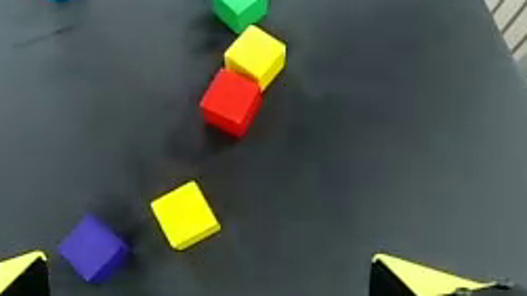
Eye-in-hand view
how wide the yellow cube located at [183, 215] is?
3cm

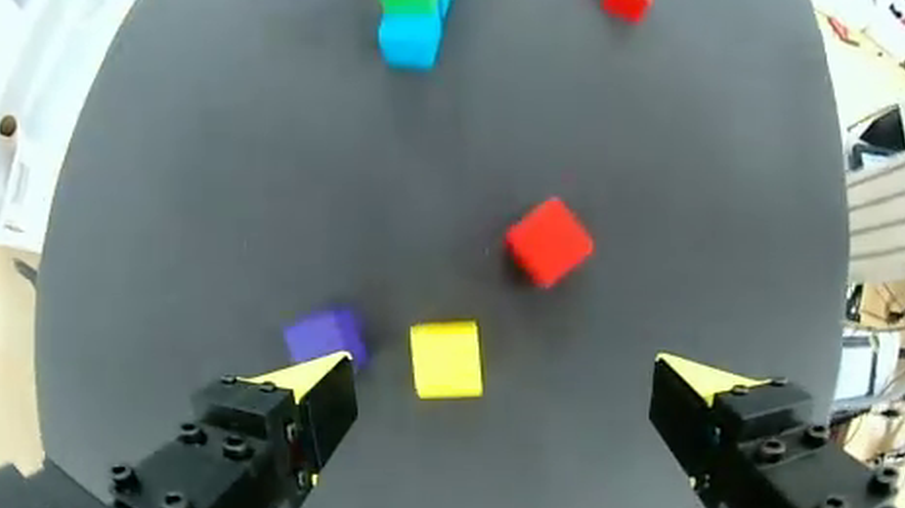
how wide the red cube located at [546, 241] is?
4cm

